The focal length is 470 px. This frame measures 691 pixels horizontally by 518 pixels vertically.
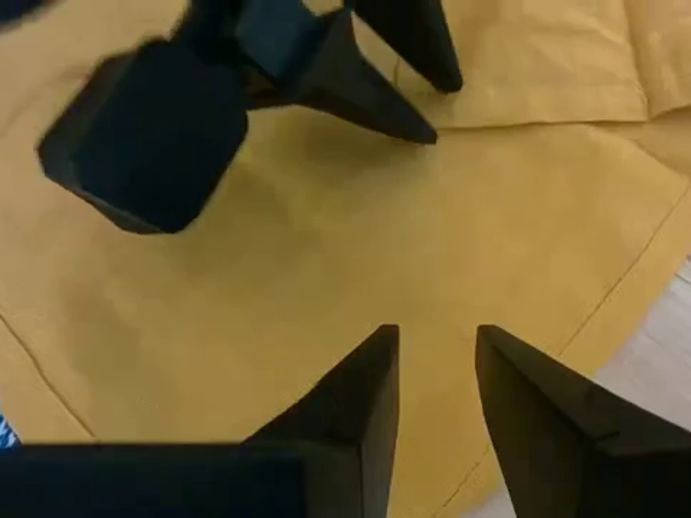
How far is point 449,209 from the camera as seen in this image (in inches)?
7.25

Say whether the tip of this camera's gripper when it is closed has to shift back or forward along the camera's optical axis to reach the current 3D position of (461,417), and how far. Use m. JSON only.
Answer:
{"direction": "forward", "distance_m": 0.053}

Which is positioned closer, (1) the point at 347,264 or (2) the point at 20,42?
(1) the point at 347,264

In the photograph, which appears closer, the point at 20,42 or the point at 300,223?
the point at 300,223

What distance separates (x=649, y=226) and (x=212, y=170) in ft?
0.53

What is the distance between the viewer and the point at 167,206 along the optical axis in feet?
0.37

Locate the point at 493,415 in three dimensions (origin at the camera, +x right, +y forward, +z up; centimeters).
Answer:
(2.9, 8.9, -3.1)

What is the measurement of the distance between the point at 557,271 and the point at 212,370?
0.14 meters

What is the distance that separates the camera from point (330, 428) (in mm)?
60

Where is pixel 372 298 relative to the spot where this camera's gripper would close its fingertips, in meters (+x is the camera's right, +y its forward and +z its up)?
(-0.011, 0.070, 0.004)

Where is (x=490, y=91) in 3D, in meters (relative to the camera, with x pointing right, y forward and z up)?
(0.063, 0.197, 0.073)

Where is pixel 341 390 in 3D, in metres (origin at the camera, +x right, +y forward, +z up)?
(0.000, 0.071, -0.020)

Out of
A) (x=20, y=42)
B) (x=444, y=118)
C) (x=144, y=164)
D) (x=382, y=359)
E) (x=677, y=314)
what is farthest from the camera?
(x=20, y=42)

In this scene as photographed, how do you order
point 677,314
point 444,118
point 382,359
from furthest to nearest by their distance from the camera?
1. point 444,118
2. point 677,314
3. point 382,359

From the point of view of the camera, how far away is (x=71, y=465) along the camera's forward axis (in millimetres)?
36

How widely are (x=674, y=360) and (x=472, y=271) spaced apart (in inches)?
3.14

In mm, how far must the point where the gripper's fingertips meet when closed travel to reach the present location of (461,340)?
66

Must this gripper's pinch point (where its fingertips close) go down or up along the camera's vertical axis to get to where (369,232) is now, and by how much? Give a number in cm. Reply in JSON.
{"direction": "up", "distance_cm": 2.9}

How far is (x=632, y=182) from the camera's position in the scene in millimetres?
178

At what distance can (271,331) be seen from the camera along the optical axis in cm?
17.8

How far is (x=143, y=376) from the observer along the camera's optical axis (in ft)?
0.58

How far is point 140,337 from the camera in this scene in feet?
0.60

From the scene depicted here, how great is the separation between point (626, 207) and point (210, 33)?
0.16m

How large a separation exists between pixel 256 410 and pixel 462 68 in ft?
0.54

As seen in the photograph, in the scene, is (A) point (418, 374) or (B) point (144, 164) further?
(A) point (418, 374)

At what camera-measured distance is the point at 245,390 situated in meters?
0.17

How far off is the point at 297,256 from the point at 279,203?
0.02 m
